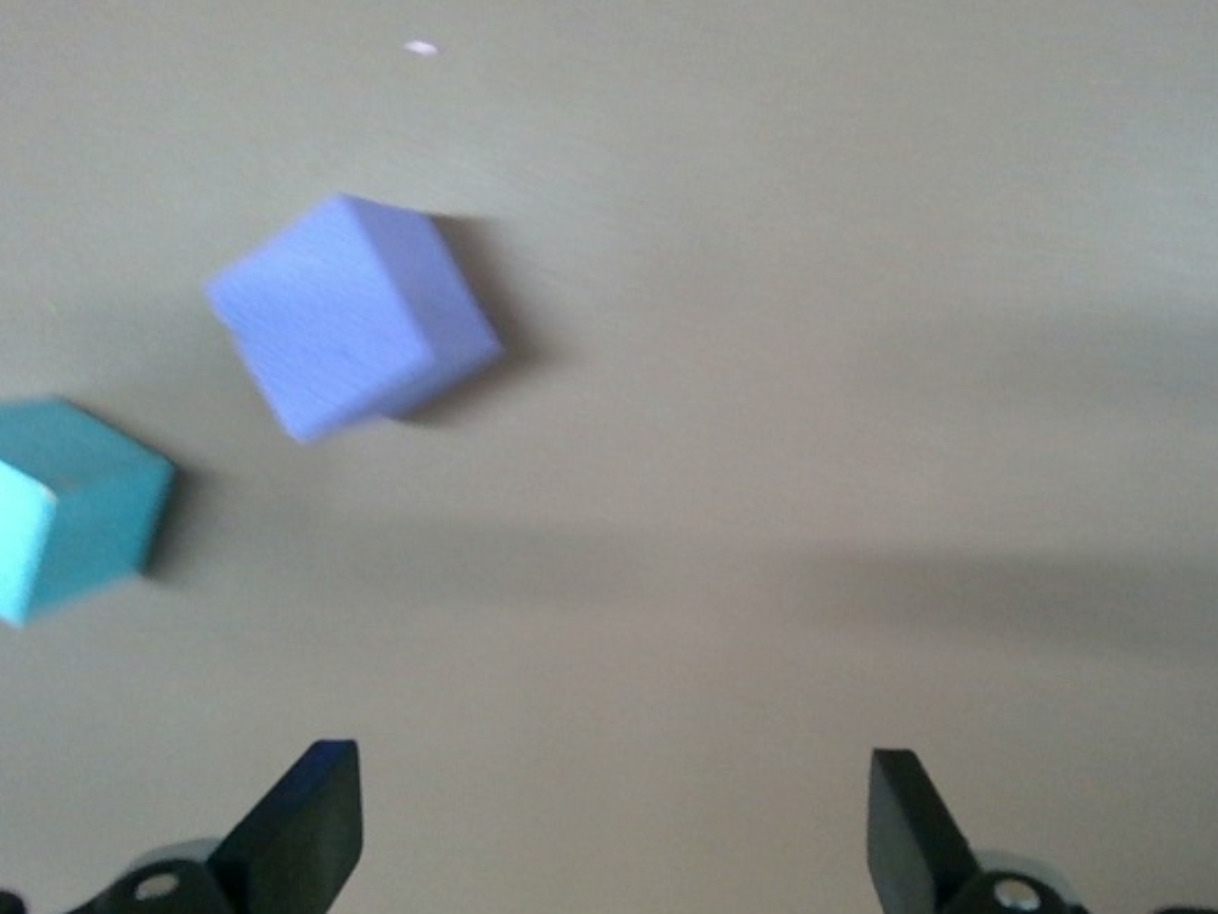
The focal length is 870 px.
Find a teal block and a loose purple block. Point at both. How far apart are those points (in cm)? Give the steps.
Teal block: at (50, 506), depth ≈ 31.3 cm
Loose purple block: at (356, 316), depth ≈ 27.5 cm
Difference across the image ≈ 14.1 cm
Depth difference = 31.3 - 27.5 = 3.8 cm
Straight-line distance = sqrt(difference across the image^2 + depth difference^2) = sqrt(14.1^2 + 3.8^2) = 14.6 cm
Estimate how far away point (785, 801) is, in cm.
34.9
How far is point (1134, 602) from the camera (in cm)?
31.0
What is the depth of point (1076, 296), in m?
0.292
